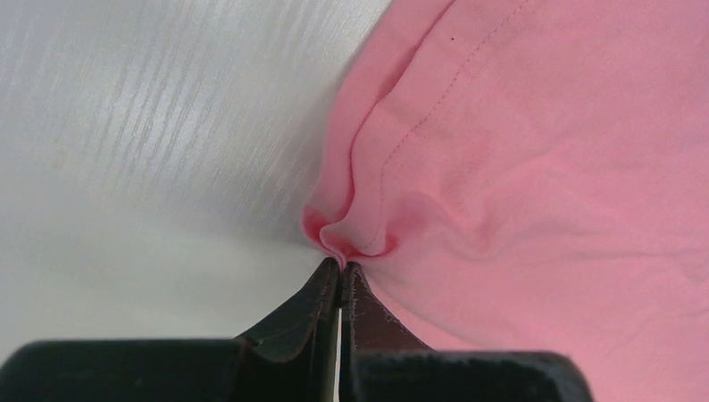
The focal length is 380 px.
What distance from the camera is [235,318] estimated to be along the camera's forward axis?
17.1 centimetres

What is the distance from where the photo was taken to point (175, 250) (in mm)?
152

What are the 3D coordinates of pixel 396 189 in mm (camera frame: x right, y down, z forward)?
(16, -4, 147)

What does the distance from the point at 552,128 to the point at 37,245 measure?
0.656 feet

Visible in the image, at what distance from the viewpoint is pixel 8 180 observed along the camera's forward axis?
0.13 meters

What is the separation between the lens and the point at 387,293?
0.564 feet

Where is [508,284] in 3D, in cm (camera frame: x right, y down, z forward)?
(7.3, 3.9, 17.8)

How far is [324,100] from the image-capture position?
0.13m

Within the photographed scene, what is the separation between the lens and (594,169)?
15.6cm

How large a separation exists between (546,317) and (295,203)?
0.466 ft

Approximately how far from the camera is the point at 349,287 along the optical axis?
0.366ft

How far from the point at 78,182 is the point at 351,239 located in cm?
10.0

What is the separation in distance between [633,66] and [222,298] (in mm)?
187

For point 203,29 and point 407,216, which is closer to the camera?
point 203,29

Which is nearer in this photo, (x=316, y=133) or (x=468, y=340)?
(x=316, y=133)

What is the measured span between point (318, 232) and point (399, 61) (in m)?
0.07

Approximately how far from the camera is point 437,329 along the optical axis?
0.612 ft

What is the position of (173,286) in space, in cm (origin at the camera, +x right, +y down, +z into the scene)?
(-7.5, 3.5, 16.0)

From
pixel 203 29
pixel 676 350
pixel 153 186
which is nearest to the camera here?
pixel 203 29

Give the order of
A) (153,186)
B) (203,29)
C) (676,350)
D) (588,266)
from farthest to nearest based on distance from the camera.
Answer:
(676,350) → (588,266) → (153,186) → (203,29)

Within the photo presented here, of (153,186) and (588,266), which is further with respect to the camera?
(588,266)

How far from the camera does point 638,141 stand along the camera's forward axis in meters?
0.15
